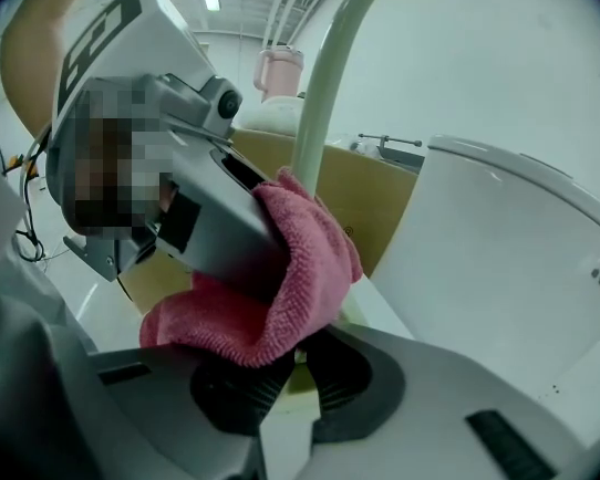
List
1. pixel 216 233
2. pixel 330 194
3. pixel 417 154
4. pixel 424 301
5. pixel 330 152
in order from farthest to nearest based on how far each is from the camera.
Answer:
1. pixel 417 154
2. pixel 330 194
3. pixel 330 152
4. pixel 424 301
5. pixel 216 233

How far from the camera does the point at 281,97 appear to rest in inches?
11.11

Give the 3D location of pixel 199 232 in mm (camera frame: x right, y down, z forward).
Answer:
(-41, -3, 61)

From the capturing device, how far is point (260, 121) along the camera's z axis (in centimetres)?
27.4

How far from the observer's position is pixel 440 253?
21.3 centimetres

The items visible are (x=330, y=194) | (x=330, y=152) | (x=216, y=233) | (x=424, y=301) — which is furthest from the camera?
(x=330, y=194)

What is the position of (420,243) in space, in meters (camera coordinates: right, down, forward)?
(0.205, 0.007, 0.249)

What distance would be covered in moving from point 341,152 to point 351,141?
8.45 inches

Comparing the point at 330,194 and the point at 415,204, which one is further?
the point at 330,194

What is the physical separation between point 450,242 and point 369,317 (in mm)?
171

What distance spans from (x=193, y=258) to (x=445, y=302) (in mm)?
311

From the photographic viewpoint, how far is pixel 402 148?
483 mm

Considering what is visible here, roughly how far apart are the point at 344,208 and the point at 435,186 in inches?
7.79

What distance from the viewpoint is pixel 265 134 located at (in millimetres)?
252

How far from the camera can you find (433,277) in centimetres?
22.2

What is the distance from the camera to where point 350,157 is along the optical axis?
30.9 centimetres

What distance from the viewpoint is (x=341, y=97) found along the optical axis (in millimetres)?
815

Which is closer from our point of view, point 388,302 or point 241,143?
point 241,143

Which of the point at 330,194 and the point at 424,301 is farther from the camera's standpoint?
the point at 330,194

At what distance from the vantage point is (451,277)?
0.636ft

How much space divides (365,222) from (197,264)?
41.8 centimetres

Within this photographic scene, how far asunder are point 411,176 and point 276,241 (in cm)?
45.7

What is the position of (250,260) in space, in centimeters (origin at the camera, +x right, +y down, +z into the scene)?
(-2.1, 0.9, 6.9)
